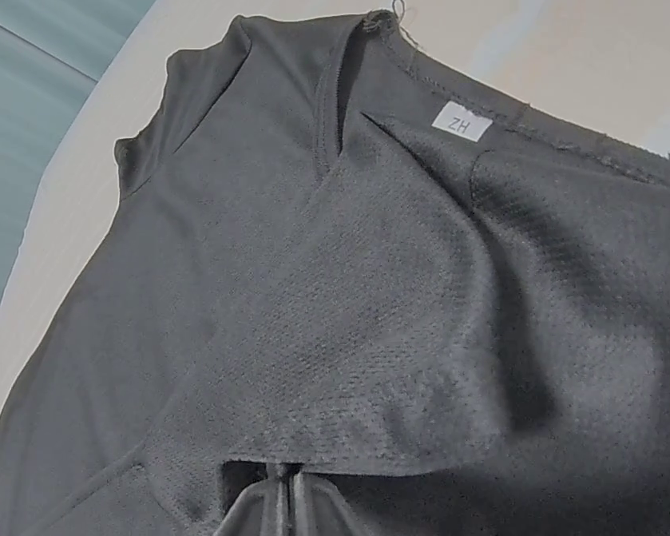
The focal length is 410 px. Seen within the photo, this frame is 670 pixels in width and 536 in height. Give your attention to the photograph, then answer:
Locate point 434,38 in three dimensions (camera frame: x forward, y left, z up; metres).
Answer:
(0.159, -0.043, 0.094)

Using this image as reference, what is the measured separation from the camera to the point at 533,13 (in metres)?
0.129

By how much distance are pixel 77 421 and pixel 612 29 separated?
34.4cm

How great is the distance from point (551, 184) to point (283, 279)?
0.086m

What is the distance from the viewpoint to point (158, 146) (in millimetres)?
317

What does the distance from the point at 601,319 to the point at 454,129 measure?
0.076 m

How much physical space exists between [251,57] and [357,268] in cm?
20.5

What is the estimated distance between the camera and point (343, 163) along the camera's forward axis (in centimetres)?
15.1

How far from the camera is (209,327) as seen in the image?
0.580 ft

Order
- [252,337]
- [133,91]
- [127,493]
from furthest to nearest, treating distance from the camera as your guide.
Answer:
[133,91], [127,493], [252,337]

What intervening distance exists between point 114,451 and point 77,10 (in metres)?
1.600

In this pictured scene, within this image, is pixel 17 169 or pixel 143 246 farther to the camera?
pixel 17 169

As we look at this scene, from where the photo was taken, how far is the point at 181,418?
140mm

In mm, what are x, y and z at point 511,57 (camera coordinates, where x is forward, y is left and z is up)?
(131, -63, 72)

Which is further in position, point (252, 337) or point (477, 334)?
point (252, 337)

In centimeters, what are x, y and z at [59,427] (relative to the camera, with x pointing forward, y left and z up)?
(25.8, 20.6, -12.3)

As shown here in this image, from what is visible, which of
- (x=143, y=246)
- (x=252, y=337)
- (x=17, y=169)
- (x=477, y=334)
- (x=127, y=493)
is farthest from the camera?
(x=17, y=169)

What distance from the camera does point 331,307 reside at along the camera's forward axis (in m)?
0.123

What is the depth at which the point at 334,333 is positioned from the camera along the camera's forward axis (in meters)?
0.118

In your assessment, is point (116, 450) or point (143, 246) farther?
point (143, 246)

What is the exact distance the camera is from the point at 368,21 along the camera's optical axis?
0.581 ft

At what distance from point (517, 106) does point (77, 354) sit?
32.4cm

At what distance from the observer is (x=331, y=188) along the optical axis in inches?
5.86
